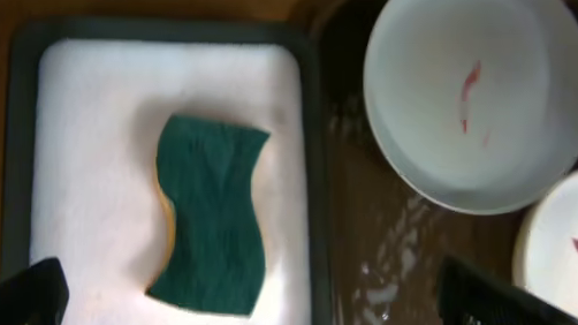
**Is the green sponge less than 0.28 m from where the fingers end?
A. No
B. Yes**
B. Yes

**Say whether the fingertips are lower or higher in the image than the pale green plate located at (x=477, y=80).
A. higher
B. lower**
B. lower

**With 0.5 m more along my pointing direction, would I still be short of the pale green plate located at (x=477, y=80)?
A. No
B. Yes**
A. No

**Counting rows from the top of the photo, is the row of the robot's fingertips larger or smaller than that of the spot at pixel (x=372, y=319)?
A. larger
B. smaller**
B. smaller

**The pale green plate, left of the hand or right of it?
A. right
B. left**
A. right

